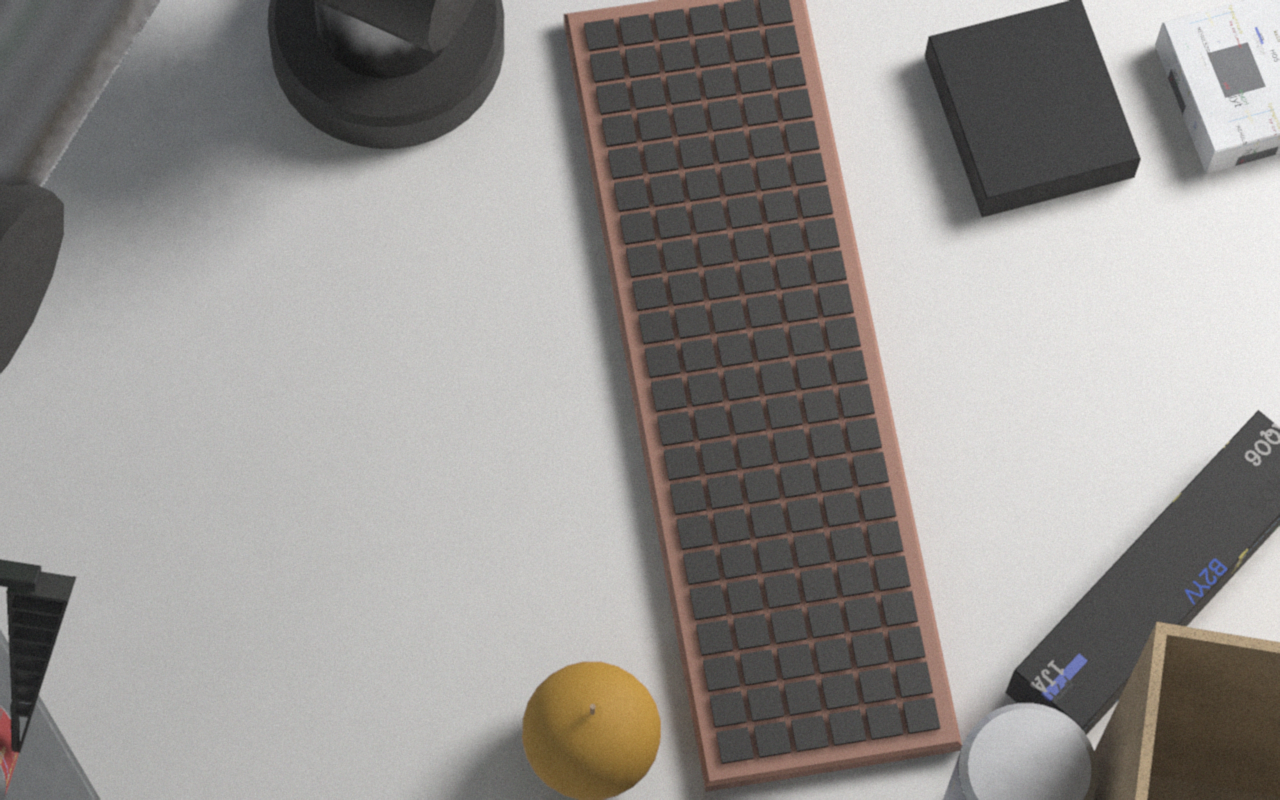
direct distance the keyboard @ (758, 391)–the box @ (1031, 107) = 0.7 feet
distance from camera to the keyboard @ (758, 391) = 6.6 feet
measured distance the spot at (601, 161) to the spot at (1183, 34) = 1.0 feet
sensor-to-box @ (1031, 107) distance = 6.8 feet
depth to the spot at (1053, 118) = 6.8 feet
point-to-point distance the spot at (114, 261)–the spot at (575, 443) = 0.9 feet
